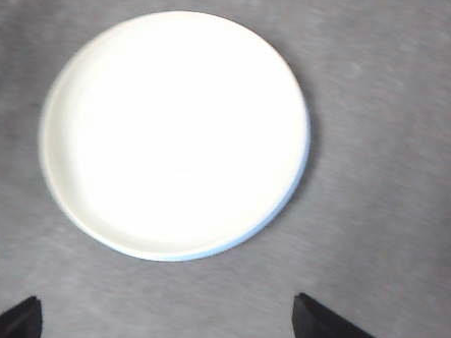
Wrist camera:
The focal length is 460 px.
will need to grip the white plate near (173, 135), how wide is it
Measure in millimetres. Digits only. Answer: 212
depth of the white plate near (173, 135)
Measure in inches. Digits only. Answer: 15.1
